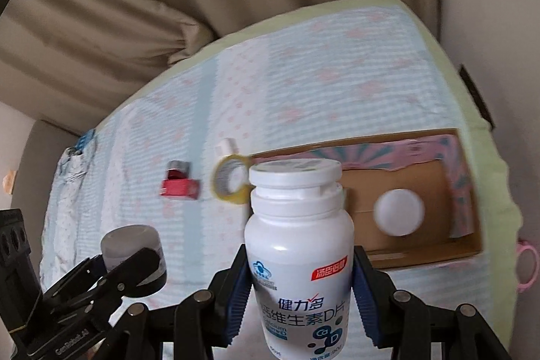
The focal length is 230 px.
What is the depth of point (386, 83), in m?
0.400
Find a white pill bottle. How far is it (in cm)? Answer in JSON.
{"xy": [300, 230], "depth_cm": 8.3}
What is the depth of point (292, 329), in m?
0.092
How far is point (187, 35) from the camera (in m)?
0.602
